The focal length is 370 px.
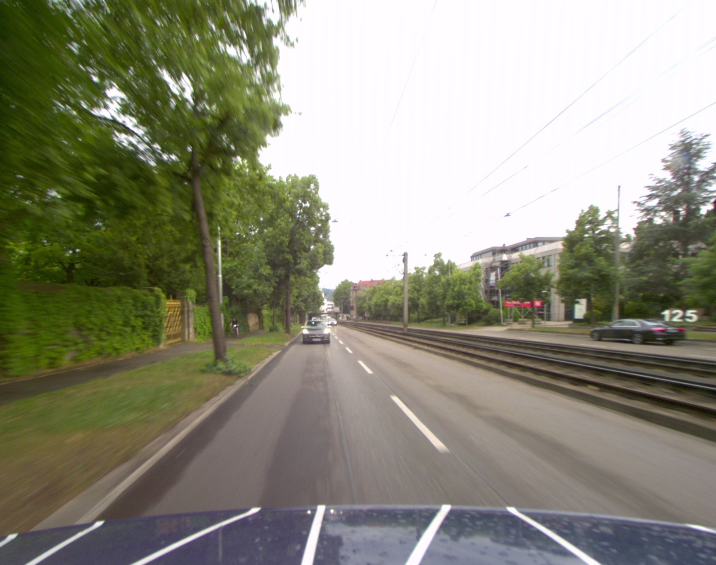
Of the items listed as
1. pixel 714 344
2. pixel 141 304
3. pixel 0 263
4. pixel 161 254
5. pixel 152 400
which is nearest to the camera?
pixel 152 400

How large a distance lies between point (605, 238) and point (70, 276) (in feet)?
138

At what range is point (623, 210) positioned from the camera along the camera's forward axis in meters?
31.0

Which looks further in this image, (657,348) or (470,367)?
(657,348)

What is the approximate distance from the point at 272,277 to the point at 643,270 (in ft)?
112

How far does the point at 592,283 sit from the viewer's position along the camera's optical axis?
30.3 m

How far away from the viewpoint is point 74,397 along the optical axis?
6.76m

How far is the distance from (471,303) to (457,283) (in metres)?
3.42

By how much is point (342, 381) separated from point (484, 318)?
5007 centimetres

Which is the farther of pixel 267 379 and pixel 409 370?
pixel 409 370

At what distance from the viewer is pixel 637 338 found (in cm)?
2301

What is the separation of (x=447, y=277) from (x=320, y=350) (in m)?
40.9

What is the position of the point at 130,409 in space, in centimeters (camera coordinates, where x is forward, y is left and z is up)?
(528, 359, -198)

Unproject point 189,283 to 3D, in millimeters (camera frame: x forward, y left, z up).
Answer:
(20975, 10075, -81)

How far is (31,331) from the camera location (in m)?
8.86

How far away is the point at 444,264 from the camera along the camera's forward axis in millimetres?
61358

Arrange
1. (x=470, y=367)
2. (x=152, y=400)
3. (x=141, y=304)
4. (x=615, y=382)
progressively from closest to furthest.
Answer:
1. (x=152, y=400)
2. (x=615, y=382)
3. (x=470, y=367)
4. (x=141, y=304)

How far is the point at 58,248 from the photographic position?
2402 centimetres

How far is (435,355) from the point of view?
47.3ft

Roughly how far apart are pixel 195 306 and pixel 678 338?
90.0ft

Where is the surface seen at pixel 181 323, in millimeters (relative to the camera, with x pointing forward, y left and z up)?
(20107, 10183, -2328)

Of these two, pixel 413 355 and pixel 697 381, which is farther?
pixel 413 355

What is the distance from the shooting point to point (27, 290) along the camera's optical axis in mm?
9120
